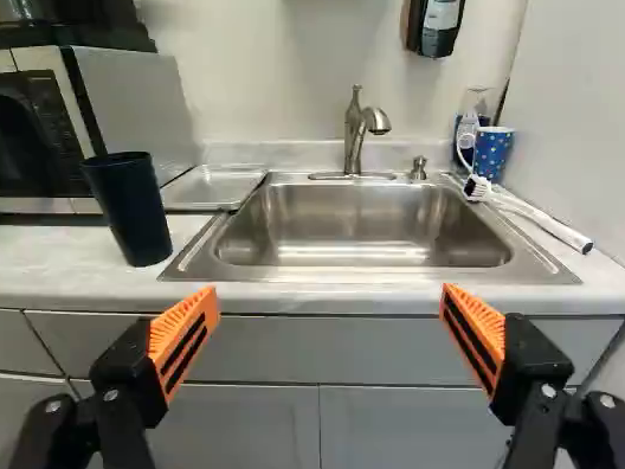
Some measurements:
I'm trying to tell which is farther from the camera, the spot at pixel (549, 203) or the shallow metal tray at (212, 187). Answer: shallow metal tray at (212, 187)
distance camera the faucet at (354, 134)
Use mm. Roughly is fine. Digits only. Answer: 758
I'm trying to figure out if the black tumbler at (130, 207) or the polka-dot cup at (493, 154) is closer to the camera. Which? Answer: black tumbler
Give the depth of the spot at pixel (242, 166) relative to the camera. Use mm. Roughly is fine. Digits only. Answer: 908
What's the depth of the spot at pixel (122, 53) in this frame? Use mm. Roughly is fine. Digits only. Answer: 568
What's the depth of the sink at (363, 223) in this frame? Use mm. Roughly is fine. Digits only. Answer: 832
